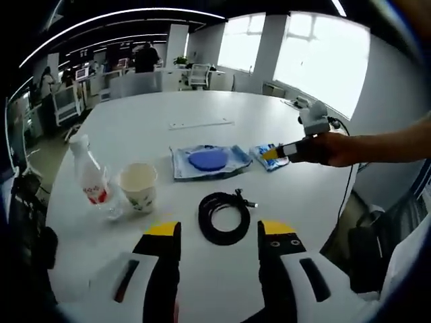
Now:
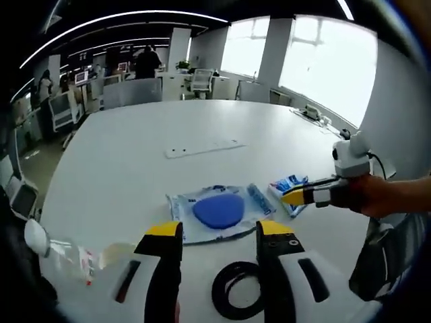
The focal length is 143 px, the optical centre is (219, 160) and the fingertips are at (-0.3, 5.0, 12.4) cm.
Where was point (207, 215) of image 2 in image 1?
[198, 162]
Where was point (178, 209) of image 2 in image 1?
[177, 157]
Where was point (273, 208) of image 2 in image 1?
[250, 159]
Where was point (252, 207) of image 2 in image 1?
[233, 158]
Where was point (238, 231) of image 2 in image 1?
[221, 171]
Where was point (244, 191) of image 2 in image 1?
[228, 149]
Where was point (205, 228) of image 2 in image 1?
[197, 170]
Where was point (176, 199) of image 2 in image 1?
[176, 151]
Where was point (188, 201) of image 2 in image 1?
[185, 153]
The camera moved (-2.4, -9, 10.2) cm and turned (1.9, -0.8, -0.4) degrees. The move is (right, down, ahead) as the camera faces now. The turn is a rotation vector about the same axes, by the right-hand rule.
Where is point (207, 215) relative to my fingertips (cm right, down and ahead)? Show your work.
In image 1: (198, 162)
Lens distortion: too large to triangulate
Estimated depth ≈ 25.8 cm
Right of the camera ≈ -2.4 cm
Down from the camera ≈ 10.6 cm
Offset = (right, down, depth) - fingertips = (-2.4, 10.6, 25.8) - (-0.3, 5.0, 12.4) = (-2.1, 5.6, 13.4) cm
Would the fingertips close on that exact spot? no
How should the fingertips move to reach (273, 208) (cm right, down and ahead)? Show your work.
In image 1: (250, 159)
Lens distortion: too large to triangulate
Estimated depth ≈ 26.8 cm
Right of the camera ≈ 11.2 cm
Down from the camera ≈ 10.1 cm
Offset = (right, down, depth) - fingertips = (11.2, 10.1, 26.8) - (-0.3, 5.0, 12.4) = (11.5, 5.1, 14.4) cm
Would the fingertips close on that exact spot? no
